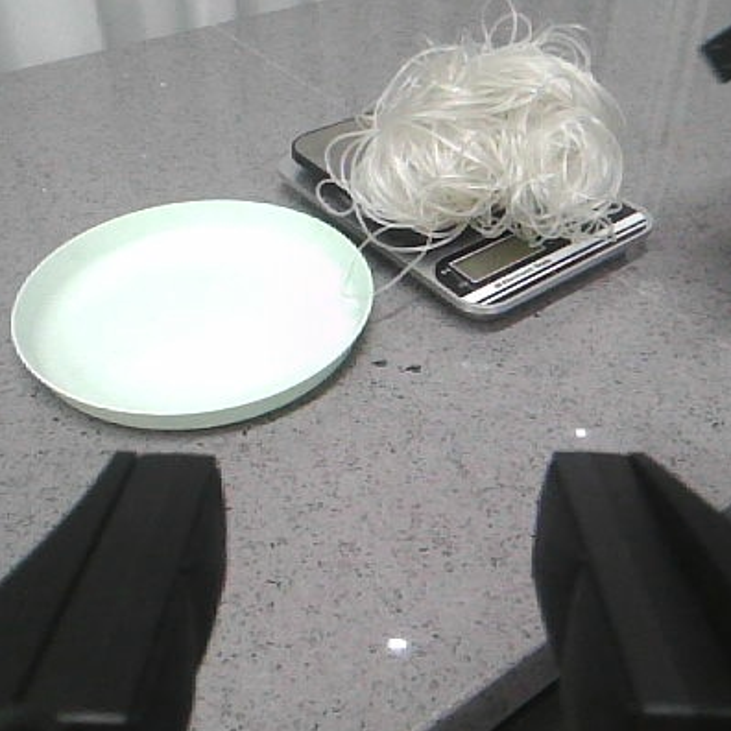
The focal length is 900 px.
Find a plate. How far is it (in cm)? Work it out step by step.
Position in the image: (200, 312)
Edge pixels: (12, 333), (372, 297)
Apparent size = sqrt((372 - 12)^2 + (333 - 297)^2) = 362 px
True size ≈ 17.8 cm
Depth = focal length * true size / apparent size = 900 * 17.8 / 362 = 44.3 cm
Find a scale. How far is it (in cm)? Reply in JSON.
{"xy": [486, 275], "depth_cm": 48.3}
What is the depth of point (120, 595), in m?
0.086
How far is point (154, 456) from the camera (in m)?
0.106
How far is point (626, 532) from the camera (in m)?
0.097
